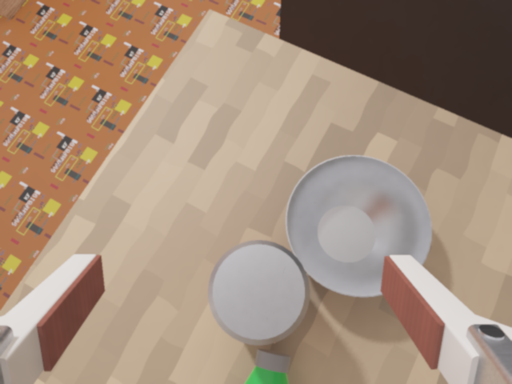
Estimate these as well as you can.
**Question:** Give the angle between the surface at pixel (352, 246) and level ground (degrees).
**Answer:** 0°

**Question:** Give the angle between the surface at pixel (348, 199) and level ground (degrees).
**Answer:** 36°

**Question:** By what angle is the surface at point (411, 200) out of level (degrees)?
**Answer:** 72°

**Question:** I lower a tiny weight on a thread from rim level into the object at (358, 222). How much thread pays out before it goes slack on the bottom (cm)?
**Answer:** 5 centimetres

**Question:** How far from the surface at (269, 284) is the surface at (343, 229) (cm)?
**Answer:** 15 centimetres

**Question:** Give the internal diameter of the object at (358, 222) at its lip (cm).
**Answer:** 13 centimetres

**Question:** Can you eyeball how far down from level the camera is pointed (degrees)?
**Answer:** 73°

